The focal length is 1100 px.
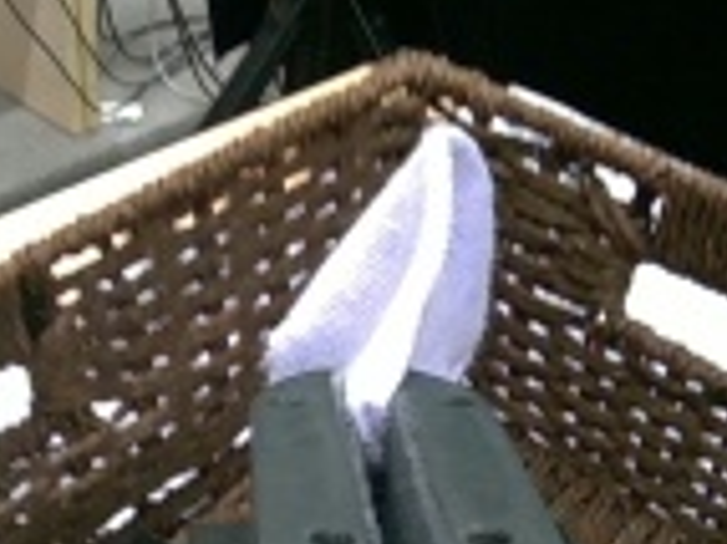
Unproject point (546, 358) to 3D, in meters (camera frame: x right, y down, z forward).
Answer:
(0.057, 0.028, 0.355)

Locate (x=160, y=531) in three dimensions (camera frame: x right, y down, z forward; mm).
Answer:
(-63, 80, 331)

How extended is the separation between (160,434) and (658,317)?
0.491ft

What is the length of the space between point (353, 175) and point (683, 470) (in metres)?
0.132

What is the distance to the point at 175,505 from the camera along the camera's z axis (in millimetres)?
334

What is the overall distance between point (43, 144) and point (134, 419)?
144.6 centimetres

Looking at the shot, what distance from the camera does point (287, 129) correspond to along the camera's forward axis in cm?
31.4

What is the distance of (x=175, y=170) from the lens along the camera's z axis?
0.958 ft

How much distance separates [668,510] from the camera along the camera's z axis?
345mm

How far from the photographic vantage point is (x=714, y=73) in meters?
1.374

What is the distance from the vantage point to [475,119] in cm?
33.8

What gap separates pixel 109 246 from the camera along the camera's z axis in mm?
279

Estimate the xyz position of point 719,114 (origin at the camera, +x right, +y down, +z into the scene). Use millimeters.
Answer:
(415, -182, 1387)

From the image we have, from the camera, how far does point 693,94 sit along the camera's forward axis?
1401mm

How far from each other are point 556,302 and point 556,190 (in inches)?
1.39

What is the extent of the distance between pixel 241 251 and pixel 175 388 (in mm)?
44

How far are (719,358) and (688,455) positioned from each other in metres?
0.030

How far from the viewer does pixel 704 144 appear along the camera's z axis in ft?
4.644
